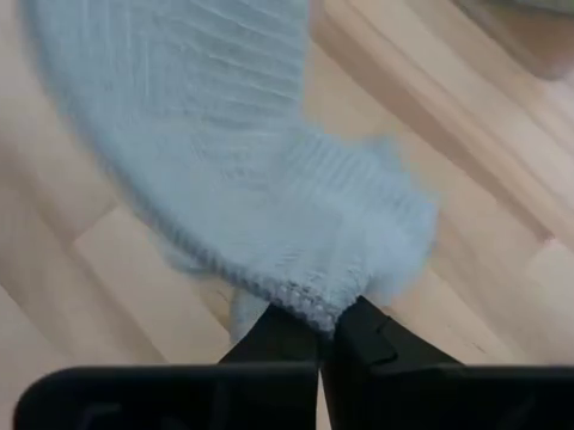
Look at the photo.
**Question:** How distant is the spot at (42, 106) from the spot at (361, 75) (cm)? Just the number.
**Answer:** 24.9

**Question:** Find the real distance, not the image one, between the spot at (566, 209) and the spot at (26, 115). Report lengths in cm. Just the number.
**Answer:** 42.1

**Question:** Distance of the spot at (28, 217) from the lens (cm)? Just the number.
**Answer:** 26.9

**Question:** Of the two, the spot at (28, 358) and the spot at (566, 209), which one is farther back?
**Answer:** spot at (566, 209)

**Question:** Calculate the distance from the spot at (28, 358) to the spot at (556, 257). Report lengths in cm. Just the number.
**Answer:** 38.3

